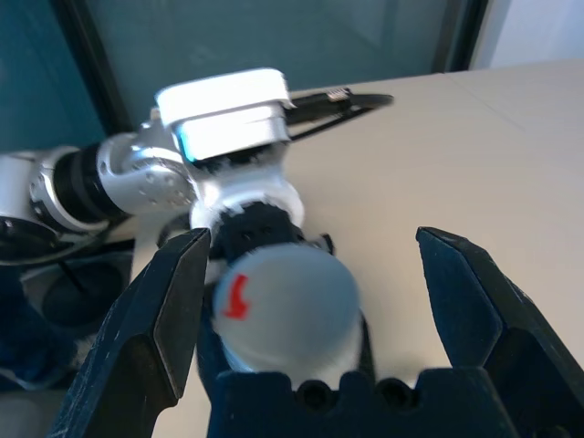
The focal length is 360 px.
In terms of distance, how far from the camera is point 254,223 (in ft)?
0.65

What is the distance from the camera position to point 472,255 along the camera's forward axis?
95mm

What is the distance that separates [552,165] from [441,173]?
161 mm

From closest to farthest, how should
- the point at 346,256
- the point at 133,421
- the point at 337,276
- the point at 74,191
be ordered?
1. the point at 133,421
2. the point at 337,276
3. the point at 74,191
4. the point at 346,256

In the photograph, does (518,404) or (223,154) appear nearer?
(518,404)

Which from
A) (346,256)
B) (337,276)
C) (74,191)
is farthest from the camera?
(346,256)

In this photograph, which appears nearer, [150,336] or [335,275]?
[150,336]

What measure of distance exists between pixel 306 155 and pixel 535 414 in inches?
20.32

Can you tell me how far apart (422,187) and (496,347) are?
0.44 m

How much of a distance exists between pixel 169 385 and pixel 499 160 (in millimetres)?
573

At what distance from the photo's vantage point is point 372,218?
44.3 centimetres

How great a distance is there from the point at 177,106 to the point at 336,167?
1.338 feet

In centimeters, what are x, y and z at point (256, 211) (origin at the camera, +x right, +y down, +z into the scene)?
(-1.7, -0.4, 20.5)

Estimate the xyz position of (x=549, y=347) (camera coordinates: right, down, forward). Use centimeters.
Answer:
(5.1, 2.5, 7.0)

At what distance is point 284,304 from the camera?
0.408 feet

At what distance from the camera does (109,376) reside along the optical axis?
0.216ft

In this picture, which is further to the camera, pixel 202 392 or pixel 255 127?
pixel 202 392

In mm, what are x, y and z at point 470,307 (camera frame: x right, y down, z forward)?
(45, 22, 88)

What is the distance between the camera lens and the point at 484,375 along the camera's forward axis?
6.1 centimetres

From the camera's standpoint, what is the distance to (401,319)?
0.33 meters

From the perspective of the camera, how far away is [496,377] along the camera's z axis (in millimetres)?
79

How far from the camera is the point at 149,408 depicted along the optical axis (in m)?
0.08

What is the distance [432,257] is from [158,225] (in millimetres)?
383
